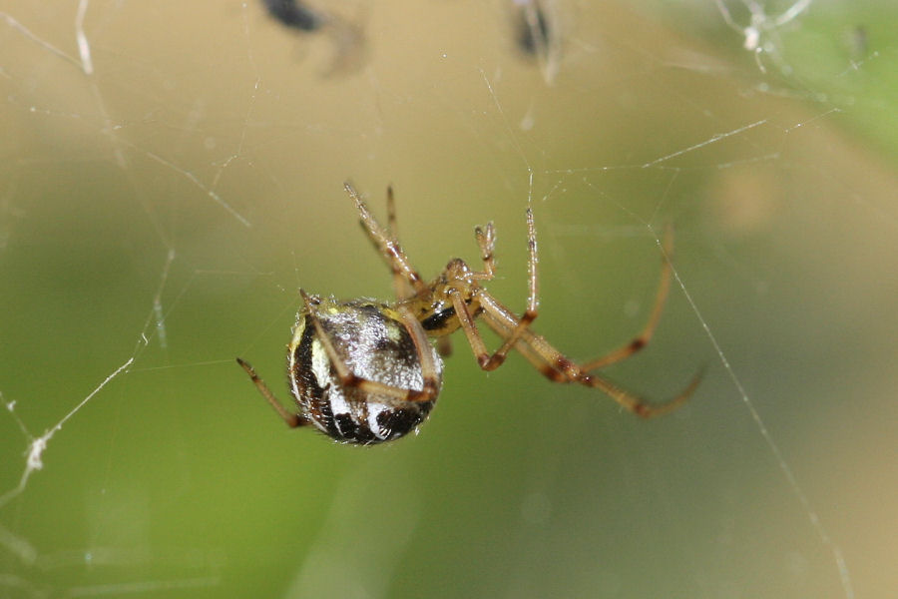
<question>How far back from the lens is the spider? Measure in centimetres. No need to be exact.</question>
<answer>About 3 cm from the camera.</answer>
